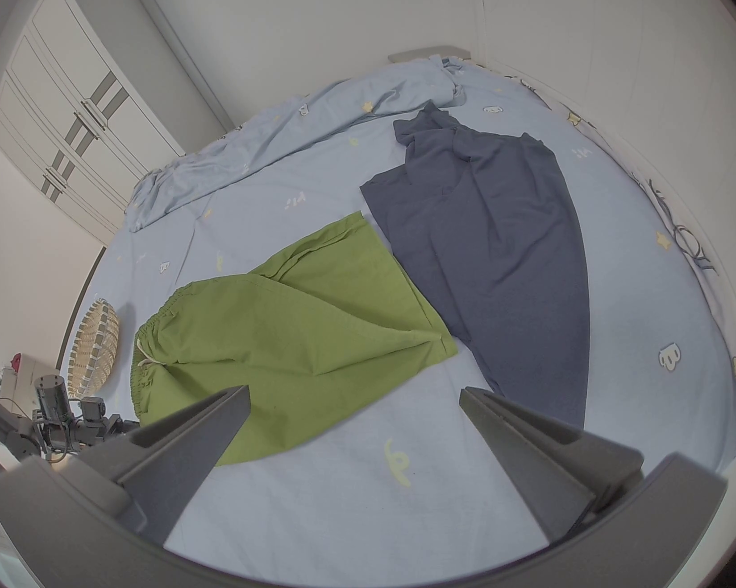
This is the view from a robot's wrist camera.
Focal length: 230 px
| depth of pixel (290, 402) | 24.8 cm |
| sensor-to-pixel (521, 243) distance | 27.2 cm |
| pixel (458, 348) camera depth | 24.4 cm |
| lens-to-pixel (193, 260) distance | 44.0 cm |
